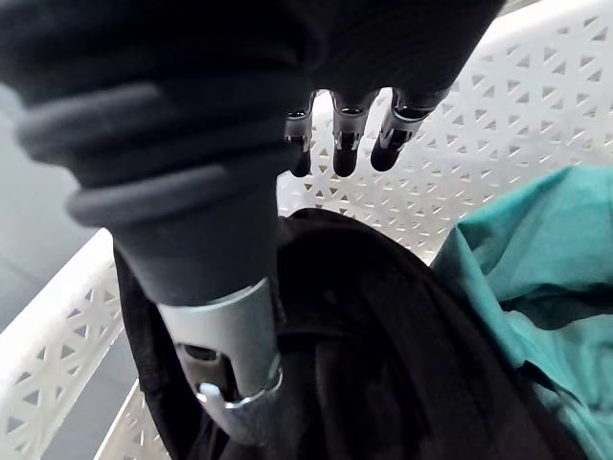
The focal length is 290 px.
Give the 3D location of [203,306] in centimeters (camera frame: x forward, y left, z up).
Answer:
(6.1, 2.0, -1.4)

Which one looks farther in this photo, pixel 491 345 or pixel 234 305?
pixel 491 345

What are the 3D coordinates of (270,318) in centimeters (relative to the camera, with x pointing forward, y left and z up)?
(7.3, 0.7, -2.0)

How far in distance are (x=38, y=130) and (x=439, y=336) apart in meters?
0.149

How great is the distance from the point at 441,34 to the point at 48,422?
179mm

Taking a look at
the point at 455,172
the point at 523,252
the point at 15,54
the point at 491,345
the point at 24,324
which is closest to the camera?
the point at 15,54

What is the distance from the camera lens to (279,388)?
82 mm

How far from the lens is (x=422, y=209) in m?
0.219

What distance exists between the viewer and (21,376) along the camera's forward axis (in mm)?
102

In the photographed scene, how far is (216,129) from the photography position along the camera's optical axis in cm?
4.3

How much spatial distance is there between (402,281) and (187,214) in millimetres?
123

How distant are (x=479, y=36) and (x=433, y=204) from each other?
16.5 centimetres

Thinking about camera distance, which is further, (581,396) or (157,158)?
(581,396)

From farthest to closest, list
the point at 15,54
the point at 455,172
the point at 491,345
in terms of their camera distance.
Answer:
1. the point at 455,172
2. the point at 491,345
3. the point at 15,54

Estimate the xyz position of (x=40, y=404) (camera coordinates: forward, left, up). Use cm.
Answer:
(10.9, 10.0, -6.3)

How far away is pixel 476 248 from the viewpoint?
0.165 m

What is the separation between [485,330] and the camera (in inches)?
5.23

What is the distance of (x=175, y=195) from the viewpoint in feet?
0.155

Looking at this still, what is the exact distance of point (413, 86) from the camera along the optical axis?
7.5cm

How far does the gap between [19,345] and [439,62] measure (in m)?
0.160

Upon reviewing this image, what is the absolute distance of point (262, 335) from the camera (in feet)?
0.235

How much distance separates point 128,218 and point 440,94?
8.4 cm

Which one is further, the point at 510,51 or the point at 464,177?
the point at 464,177
